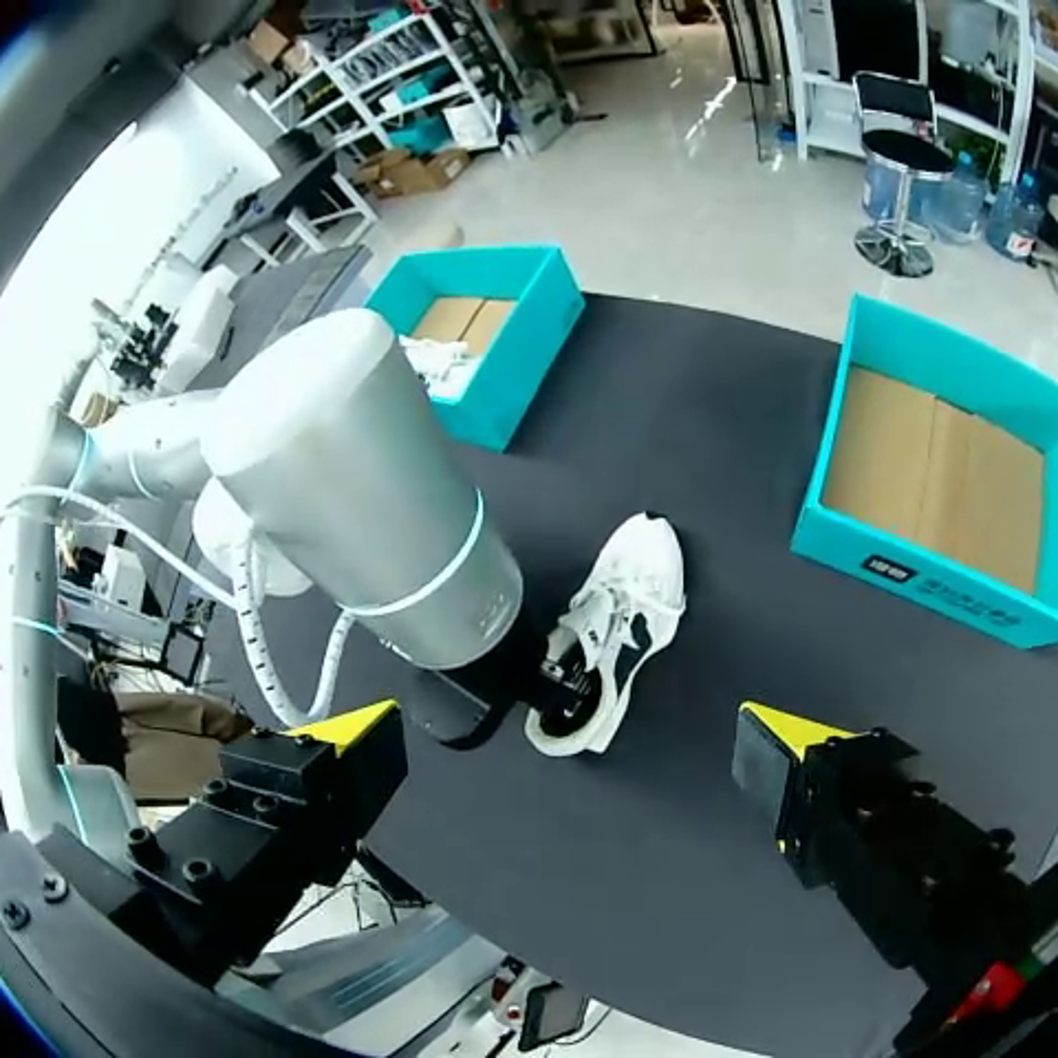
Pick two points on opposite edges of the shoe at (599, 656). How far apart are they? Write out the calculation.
Real span: about 27.3 cm
Opposite edges: (544, 749), (673, 534)
Apparent span = sqrt((673 - 544)^2 + (749 - 534)^2) = 251 px
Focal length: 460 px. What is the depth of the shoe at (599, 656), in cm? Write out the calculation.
Depth = focal length * real span / apparent span = 460 * 27.3 / 251 = 50.0 cm
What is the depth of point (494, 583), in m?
0.247
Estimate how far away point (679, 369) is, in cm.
62.0
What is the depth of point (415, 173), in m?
2.441
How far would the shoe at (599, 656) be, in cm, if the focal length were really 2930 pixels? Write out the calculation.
Depth = focal length * real span / apparent span = 2930 * 27.3 / 251 = 318.7 cm
